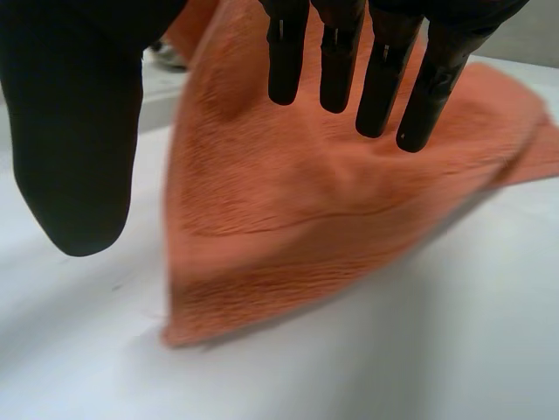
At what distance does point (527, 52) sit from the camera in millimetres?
617

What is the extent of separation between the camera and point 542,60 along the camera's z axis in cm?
60.6

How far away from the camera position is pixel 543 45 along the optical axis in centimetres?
59.9

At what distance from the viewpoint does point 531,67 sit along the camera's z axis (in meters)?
0.597
